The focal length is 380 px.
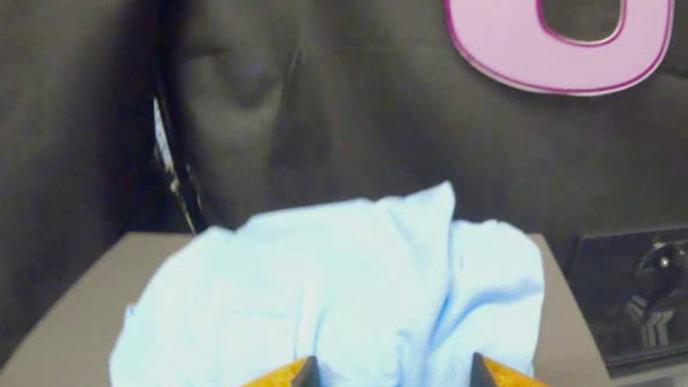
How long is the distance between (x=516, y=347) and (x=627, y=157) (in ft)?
1.303

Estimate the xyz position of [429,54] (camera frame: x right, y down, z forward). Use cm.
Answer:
(8.8, -17.8, 39.1)

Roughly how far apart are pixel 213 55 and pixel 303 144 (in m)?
0.176

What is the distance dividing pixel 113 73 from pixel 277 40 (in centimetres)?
19.5

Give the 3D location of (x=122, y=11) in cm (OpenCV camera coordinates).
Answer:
(-23.7, -21.4, 29.9)

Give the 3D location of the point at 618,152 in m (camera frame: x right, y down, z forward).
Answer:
(0.334, -0.066, 0.383)

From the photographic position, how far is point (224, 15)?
403 mm

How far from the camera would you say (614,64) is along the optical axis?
0.330 meters

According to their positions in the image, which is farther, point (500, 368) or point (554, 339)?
point (554, 339)

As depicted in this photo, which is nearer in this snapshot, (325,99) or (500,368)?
(500,368)

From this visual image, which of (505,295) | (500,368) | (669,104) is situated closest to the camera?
(500,368)

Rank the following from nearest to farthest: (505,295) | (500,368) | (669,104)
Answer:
1. (500,368)
2. (505,295)
3. (669,104)

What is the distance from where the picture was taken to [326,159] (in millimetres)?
470

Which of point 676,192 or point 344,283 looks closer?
point 344,283

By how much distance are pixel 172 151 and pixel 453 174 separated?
14.58 inches

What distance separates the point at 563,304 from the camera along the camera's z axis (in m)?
0.183

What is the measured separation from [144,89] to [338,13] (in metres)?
0.240

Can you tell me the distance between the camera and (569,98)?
14.59 inches

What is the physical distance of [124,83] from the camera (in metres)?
0.349

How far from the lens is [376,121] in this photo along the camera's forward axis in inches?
17.43

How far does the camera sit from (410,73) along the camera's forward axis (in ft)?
1.336

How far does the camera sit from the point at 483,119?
410 mm

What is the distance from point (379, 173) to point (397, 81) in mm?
130
